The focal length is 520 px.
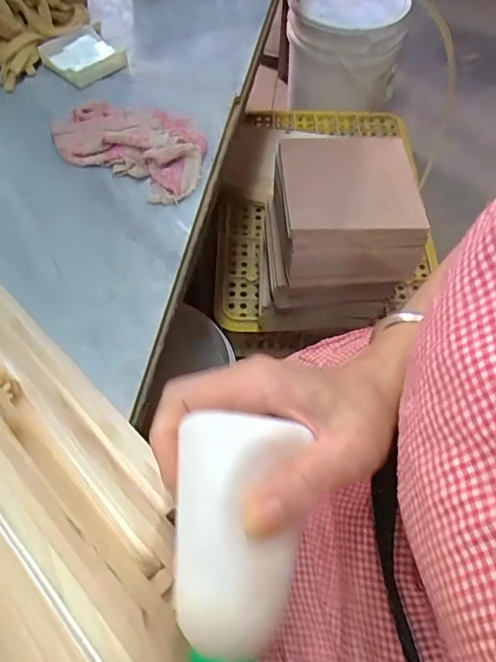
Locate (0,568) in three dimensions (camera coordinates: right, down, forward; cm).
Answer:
(-12.4, 11.9, 25.9)

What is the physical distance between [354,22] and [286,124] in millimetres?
309

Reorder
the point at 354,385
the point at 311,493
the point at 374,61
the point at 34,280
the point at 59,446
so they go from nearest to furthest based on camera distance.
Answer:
the point at 311,493 → the point at 354,385 → the point at 59,446 → the point at 34,280 → the point at 374,61

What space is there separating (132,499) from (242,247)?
0.69 metres

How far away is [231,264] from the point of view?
92.8cm

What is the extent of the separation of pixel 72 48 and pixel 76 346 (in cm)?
38.8

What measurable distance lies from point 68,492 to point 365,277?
51.8 cm

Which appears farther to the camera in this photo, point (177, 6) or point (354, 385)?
point (177, 6)

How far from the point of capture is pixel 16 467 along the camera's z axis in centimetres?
29.5

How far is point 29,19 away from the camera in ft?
1.86

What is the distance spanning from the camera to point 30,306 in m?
0.41

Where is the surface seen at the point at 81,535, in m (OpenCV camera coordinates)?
(-0.091, 0.112, 0.283)

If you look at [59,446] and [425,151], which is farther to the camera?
[425,151]

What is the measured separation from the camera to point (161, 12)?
26.61 inches

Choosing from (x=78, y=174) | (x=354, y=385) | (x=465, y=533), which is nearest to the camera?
(x=465, y=533)

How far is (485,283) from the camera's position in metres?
0.18

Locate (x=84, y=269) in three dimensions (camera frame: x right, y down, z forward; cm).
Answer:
(-14.0, -5.3, 44.2)

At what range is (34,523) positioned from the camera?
0.902 feet

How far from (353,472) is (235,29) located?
1.917 feet

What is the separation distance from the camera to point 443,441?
0.19m

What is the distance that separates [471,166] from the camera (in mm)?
1903

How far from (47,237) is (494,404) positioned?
0.41 metres

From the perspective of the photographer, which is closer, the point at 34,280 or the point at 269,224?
the point at 34,280
